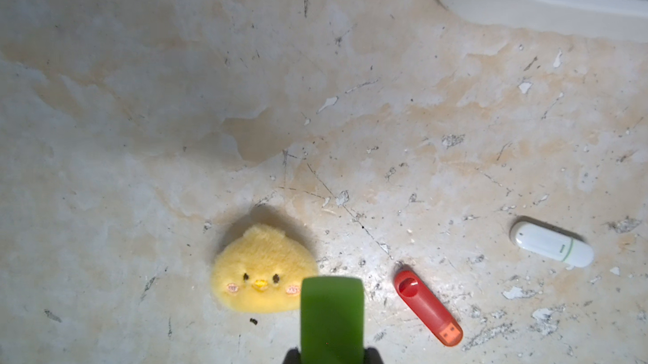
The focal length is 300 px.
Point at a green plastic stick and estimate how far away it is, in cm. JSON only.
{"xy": [331, 296], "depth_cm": 8.1}
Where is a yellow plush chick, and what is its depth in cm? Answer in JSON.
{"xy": [262, 266], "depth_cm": 16.7}
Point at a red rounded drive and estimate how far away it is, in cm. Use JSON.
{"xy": [411, 288], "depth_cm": 19.8}
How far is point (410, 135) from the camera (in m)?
0.19
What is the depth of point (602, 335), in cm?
22.3
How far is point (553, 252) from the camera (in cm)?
19.8
